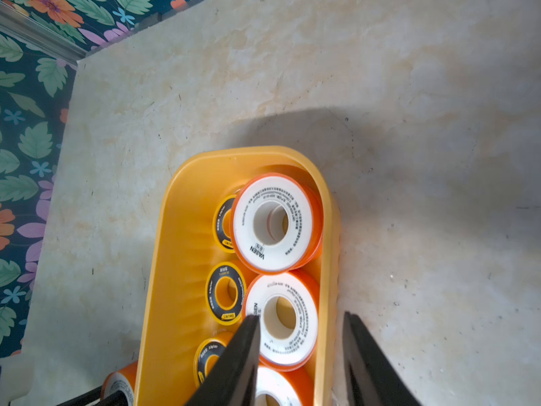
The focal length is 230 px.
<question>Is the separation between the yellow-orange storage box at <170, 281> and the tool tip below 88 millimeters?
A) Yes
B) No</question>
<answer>B)</answer>
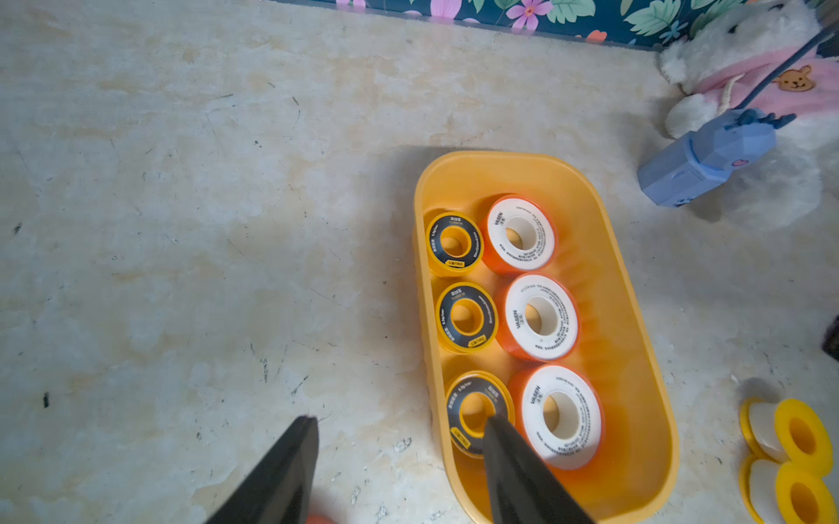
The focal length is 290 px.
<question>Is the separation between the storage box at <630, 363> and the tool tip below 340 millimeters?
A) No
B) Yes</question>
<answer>B)</answer>
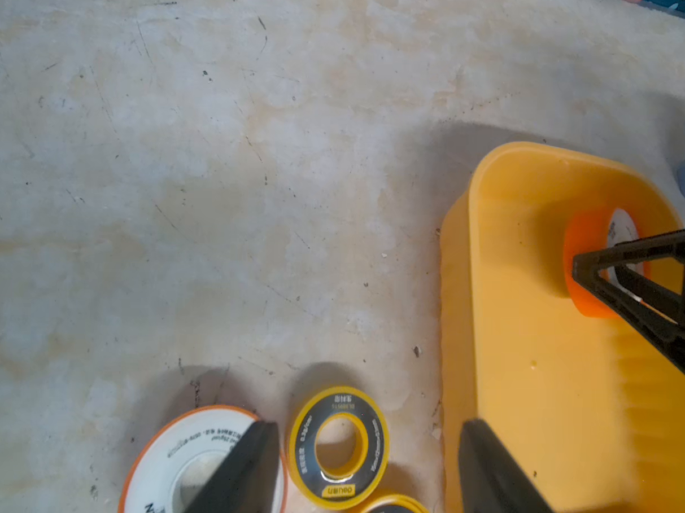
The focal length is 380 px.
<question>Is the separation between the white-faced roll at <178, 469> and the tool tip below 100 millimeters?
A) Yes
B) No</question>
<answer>B)</answer>
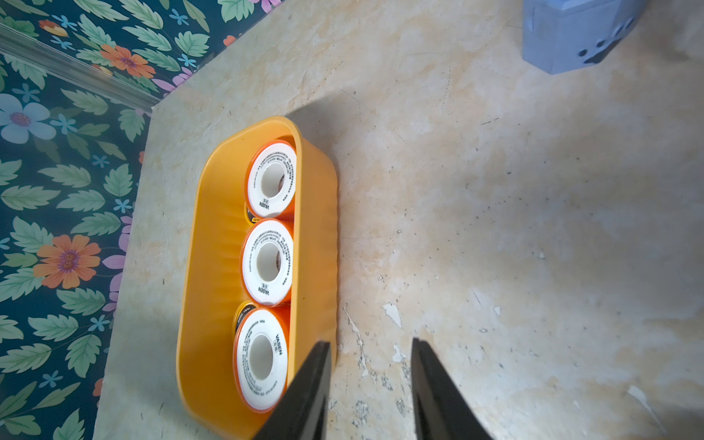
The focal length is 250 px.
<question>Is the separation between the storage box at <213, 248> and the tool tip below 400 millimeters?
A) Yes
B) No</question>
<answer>A)</answer>
